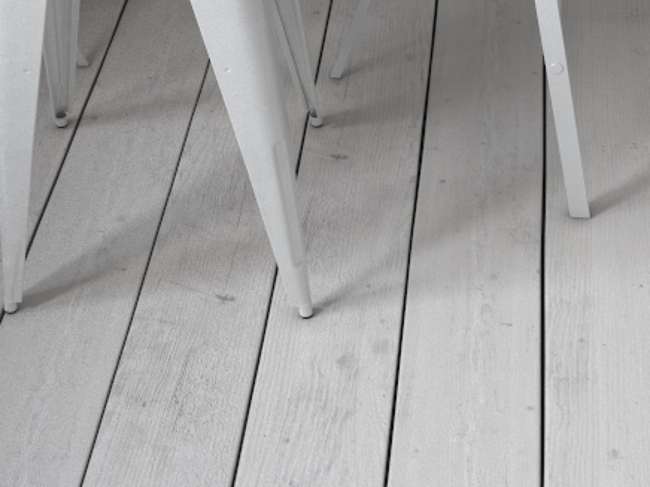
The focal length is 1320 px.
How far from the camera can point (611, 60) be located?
209cm

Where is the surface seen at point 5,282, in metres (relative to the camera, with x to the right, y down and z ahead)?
(-0.41, 0.05, 1.69)

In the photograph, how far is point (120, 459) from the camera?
1539 millimetres

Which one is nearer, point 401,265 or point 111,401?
point 111,401

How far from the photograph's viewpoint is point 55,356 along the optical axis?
1658 mm

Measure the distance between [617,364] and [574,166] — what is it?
0.28 meters

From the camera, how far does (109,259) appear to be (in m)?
1.79

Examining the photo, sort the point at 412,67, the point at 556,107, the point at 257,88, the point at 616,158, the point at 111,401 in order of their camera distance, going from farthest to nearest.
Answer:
the point at 412,67
the point at 616,158
the point at 556,107
the point at 111,401
the point at 257,88

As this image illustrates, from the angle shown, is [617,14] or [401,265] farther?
[617,14]

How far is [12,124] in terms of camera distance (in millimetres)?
1530

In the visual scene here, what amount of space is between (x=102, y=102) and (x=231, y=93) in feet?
1.96

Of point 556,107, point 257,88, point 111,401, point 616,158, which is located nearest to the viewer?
point 257,88

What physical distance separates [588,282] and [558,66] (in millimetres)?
285

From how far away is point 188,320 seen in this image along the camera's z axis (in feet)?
5.58

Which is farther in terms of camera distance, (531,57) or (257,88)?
(531,57)

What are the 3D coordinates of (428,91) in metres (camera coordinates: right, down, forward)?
(0.16, -0.24, 2.08)

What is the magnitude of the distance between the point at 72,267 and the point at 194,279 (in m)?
0.17

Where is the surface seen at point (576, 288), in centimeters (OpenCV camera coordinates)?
(32, 6, 173)

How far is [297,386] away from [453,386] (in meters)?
0.19

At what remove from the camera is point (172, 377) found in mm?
1631

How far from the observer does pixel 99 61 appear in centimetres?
212

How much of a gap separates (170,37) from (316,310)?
26.2 inches

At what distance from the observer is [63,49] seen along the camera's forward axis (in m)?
1.90
